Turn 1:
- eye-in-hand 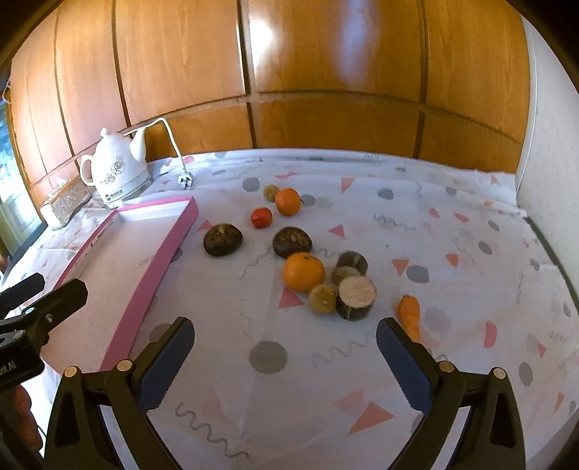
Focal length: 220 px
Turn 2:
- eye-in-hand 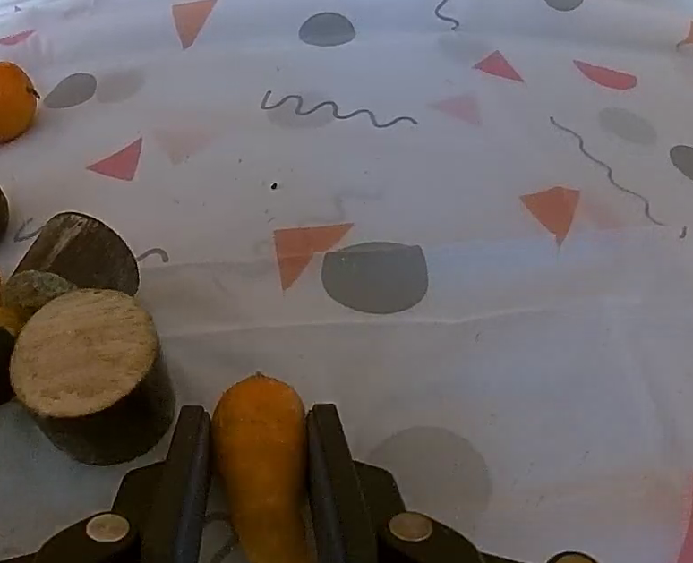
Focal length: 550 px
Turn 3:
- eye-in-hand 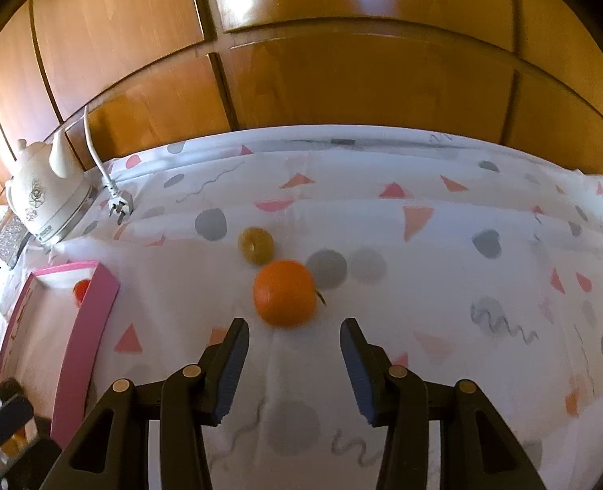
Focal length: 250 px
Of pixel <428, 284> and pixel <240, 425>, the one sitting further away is pixel <428, 284>.
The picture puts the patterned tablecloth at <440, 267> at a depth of 15.8 centimeters.
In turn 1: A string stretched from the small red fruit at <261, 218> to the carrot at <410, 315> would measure 21.1 centimeters.
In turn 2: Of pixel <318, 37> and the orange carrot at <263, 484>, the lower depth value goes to the orange carrot at <263, 484>.
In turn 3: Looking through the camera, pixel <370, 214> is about 17.6 centimeters away.
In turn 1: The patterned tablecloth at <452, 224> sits 28.4 centimeters from the camera.
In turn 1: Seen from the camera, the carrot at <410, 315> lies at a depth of 17.0 centimeters.
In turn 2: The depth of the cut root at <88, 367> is 10.5 centimeters.
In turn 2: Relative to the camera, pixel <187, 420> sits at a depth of 10.6 centimeters.
